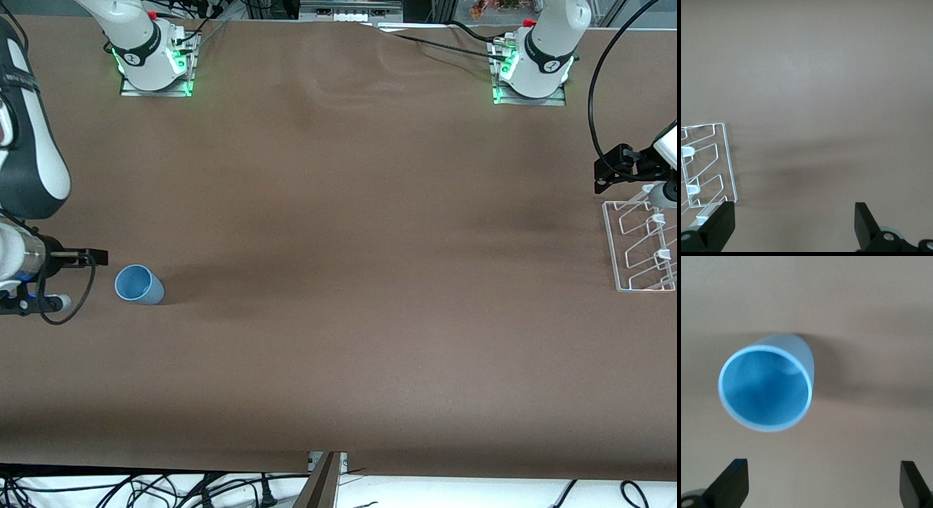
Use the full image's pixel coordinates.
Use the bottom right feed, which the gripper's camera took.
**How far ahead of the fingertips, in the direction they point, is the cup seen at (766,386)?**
0.128 m

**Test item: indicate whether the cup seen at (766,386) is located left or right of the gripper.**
left

